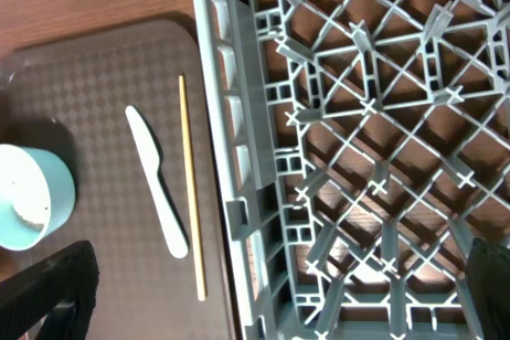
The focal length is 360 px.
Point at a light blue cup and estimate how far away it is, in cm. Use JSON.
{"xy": [9, 163], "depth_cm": 41.3}
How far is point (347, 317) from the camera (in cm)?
34.1
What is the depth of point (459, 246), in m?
0.280
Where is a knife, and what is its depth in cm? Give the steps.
Pixel: (176, 241)
Edge pixels: (133, 107), (181, 257)
Size in pixels = sqrt((181 - 133)^2 + (257 - 107)^2) = 157 px
Actual size ≈ 17.1 cm
Distance from the camera = focal length * actual size / size in pixels = 360 * 17.1 / 157 = 39.2 cm
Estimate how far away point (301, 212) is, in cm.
34.2
